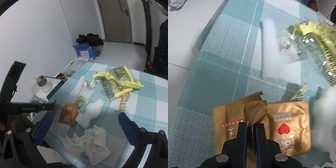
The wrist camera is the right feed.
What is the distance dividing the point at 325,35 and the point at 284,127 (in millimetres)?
177

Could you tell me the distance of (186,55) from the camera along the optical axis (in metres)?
0.611

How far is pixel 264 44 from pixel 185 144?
0.511ft

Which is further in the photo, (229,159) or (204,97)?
(204,97)

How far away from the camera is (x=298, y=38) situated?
241 millimetres

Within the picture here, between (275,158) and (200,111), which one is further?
(200,111)

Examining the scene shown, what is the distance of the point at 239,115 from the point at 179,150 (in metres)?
0.069

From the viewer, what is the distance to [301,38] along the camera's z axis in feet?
0.782

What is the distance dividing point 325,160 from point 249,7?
262mm

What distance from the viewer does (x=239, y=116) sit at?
0.131 meters

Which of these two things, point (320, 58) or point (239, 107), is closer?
point (239, 107)

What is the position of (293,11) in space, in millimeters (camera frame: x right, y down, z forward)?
(82, -142, 275)

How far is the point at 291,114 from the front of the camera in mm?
168

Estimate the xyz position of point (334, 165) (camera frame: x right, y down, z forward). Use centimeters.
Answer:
(10.7, 10.4, 16.0)

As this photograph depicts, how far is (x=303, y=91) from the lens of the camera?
20.4 centimetres

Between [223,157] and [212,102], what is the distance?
3.52 inches

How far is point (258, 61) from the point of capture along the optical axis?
198 mm

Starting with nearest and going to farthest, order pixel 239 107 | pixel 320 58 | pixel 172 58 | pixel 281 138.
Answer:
pixel 239 107, pixel 281 138, pixel 320 58, pixel 172 58

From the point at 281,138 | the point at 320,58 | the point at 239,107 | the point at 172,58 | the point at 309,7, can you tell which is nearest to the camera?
the point at 239,107

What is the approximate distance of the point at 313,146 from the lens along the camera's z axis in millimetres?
165

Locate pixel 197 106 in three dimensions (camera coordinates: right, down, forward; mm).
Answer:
(-55, 23, 150)

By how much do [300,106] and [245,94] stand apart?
0.065m

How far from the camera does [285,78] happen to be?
20.5 centimetres
